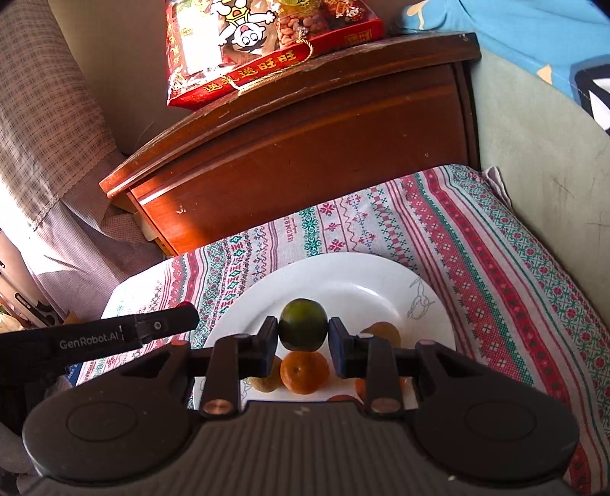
[INFO] the surface at (184, 233) camera depth: 38.3 cm.
[INFO] the surface at (459, 105) camera depth: 24.6 cm.
[INFO] the surface at (298, 315) camera depth: 13.6 cm.
[INFO] the surface at (488, 185) camera depth: 26.3 cm.
[INFO] the surface at (382, 174) camera depth: 31.1 cm.
